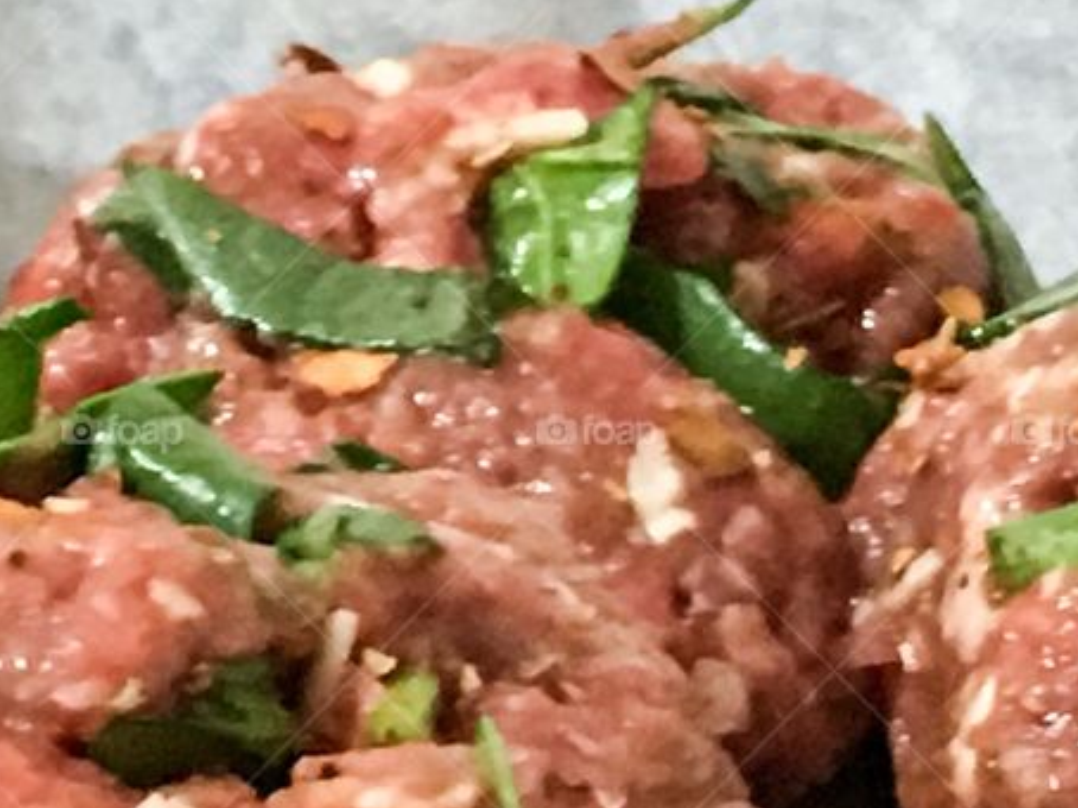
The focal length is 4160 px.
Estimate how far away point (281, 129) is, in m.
0.244
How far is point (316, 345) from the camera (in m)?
0.234
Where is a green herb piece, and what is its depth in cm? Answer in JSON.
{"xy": [293, 276], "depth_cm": 23.8}
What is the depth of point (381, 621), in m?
0.204
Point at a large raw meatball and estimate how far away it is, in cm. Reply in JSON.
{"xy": [566, 369], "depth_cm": 23.2}
